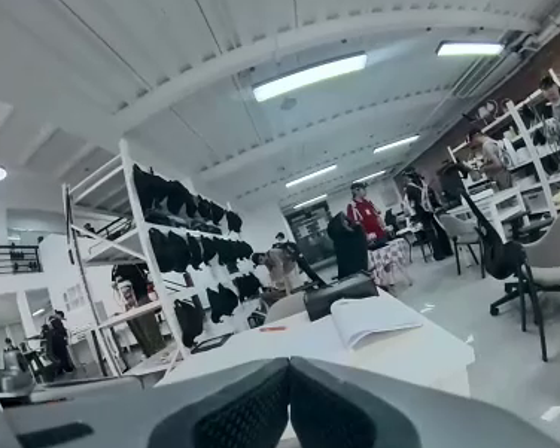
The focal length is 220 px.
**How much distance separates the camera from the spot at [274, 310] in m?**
1.13 m

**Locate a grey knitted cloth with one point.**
Not found

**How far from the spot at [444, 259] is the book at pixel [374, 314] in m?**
3.42 m

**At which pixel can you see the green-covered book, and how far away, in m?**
No green-covered book visible

